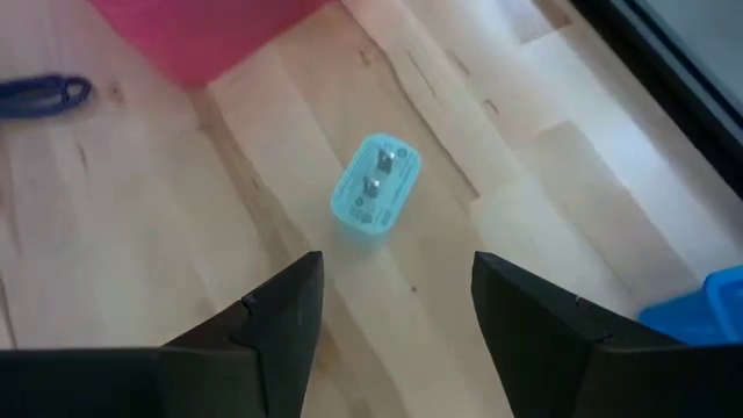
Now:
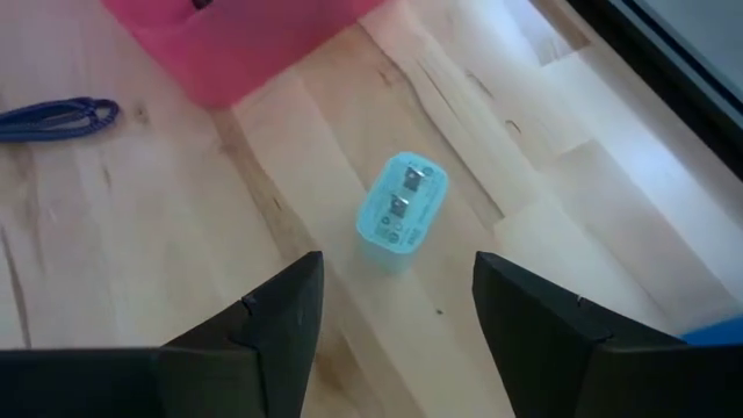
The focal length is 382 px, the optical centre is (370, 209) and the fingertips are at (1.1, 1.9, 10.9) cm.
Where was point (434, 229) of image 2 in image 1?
[407, 209]
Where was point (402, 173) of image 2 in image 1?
[375, 155]
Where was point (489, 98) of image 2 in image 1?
[468, 77]
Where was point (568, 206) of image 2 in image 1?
[542, 186]
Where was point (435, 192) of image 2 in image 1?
[408, 172]
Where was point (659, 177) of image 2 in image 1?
[631, 157]
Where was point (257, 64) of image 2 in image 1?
[233, 41]
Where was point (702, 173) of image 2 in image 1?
[673, 155]
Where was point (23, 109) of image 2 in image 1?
out of view
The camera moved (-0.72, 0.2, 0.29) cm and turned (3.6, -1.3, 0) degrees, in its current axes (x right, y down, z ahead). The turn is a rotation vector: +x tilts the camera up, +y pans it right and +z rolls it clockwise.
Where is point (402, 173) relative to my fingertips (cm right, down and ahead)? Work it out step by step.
In image 1: (375, 155)
Lens distortion: small
Corrected for the turn = (375, 155) rotated by (-3.6, 1.3, 0) degrees = (384, 179)
Parallax in x = 384 - 402 = -18 px
Pixels from centre = 384 - 370 = 14 px
Depth = (focal length * move right - pixels from centre * move ahead) / parallax = (382 * (-0.72) - 14 * 0.29) / (-18) = (-275.04 - 4.06) / (-18) = -279.1 / (-18) = 15.5 cm
Right of the camera = (x - centre x) * depth / focal length = (402 - 370) * 15.5 / 382 = 1.3 cm
Down from the camera = (y - centre y) * depth / focal length = (173 - 209) * 15.5 / 382 = -1.5 cm
From the fingertips = (right, down, depth) - fingertips = (1.3, -1.5, 15.5) - (1.1, 1.9, 10.9) = (0.2, -3.4, 4.6) cm
Is that point where the fingertips would close? no
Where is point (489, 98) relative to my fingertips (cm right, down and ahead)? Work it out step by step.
In image 1: (468, 77)
Lens distortion: small
Corrected for the turn = (468, 77) rotated by (-3.6, 1.3, 0) degrees = (475, 103)
Parallax in x = 475 - 489 = -14 px
Pixels from centre = 475 - 370 = 105 px
Depth = (focal length * move right - pixels from centre * move ahead) / parallax = (382 * (-0.72) - 105 * 0.29) / (-14) = (-275.04 - 30.45) / (-14) = -305.49 / (-14) = 21.8 cm
Right of the camera = (x - centre x) * depth / focal length = (489 - 370) * 21.8 / 382 = 6.8 cm
Down from the camera = (y - centre y) * depth / focal length = (98 - 209) * 21.8 / 382 = -6.3 cm
From the fingertips = (right, down, depth) - fingertips = (6.8, -6.3, 21.8) - (1.1, 1.9, 10.9) = (5.7, -8.2, 10.9) cm
Is that point where the fingertips would close? no
